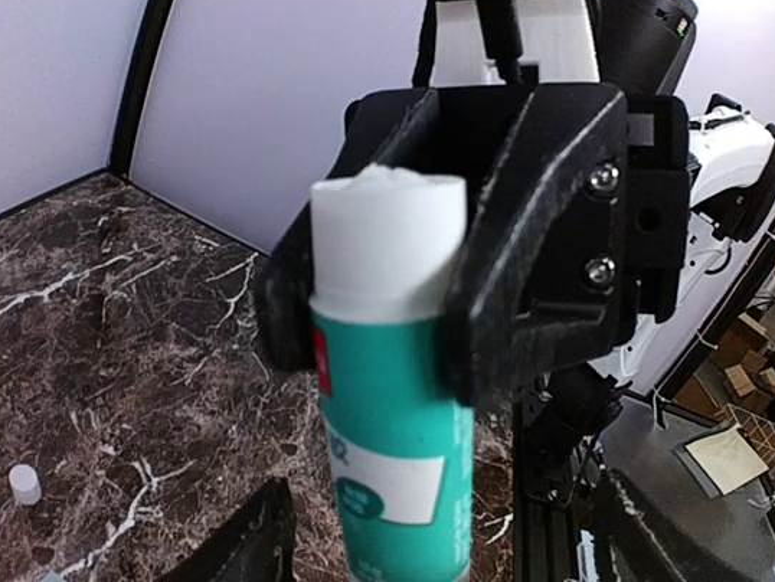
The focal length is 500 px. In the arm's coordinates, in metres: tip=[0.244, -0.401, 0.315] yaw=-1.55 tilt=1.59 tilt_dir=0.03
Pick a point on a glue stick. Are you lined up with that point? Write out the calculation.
Glue stick: at (386, 225)
Spot straight below the gripper: (446, 500)
Gap right in the image ≈ -0.033 m
Gap up in the image ≈ -0.011 m, ignoring height (the point only appears above the landing spot because of the viewpoint)
Image right, in the arm's axes = (cos(yaw), sin(yaw)) = (cos(-1.55), sin(-1.55)) = (0.021, -1.000)
Image up, in the arm's axes = (-sin(yaw), cos(yaw)) = (1.000, 0.021)
Move = gap right * image right + gap up * image up = -0.033 * (0.021, -1.000) + (-0.011) * (1.000, 0.021) = (-0.012, 0.033) m
Target = tip + move = (0.244, -0.401) + (-0.012, 0.033) = (0.232, -0.368) m
Distance to move = sqrt((-0.012)^2 + 0.033^2) = 0.035 m
Lined up (within 0.02 m)? 0.035 >= 0.02, so no
